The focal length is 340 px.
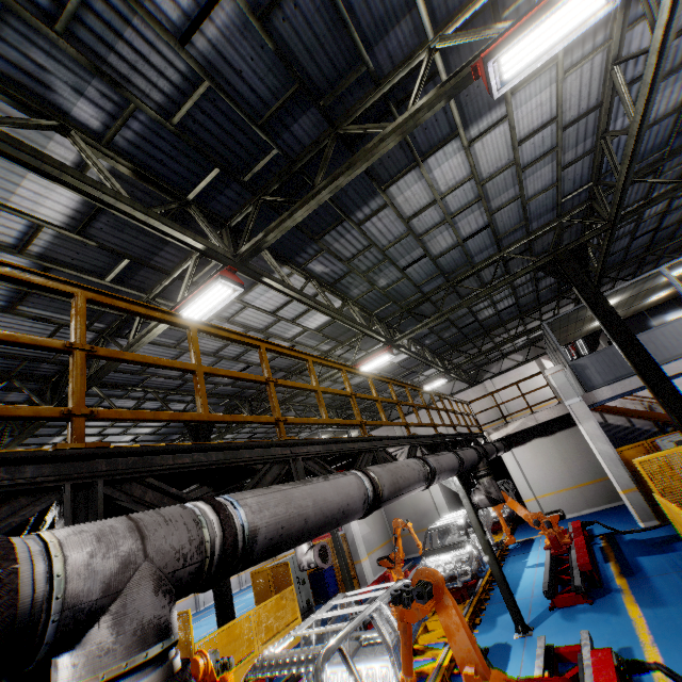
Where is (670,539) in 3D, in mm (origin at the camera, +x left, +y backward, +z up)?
(-8697, -8992, -5241)

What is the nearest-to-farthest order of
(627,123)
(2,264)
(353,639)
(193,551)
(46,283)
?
(193,551) → (2,264) → (46,283) → (353,639) → (627,123)

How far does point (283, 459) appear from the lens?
356 centimetres

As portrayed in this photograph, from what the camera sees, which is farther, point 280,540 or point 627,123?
point 627,123

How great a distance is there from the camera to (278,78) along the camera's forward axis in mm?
5109

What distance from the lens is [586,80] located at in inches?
267

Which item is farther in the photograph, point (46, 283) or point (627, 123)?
point (627, 123)

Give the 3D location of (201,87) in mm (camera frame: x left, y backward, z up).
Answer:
(1980, -4855, 3604)

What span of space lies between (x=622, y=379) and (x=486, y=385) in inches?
522

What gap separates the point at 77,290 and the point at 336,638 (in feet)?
17.6

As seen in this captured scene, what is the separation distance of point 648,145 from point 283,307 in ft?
35.7

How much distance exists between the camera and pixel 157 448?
8.25ft

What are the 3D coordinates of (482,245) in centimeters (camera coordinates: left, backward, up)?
(-452, -1092, 305)

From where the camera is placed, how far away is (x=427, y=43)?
17.2ft

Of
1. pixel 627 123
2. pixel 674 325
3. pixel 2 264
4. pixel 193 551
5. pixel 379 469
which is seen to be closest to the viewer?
pixel 193 551

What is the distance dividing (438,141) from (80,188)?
6.30 metres

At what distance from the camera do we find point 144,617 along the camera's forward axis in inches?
60.9

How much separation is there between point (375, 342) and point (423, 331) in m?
2.44

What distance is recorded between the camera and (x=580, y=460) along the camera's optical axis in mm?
14750

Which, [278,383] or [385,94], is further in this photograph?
[385,94]

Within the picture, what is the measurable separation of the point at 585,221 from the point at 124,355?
12.5 metres

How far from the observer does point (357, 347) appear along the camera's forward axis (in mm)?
13672

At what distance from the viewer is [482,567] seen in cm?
973
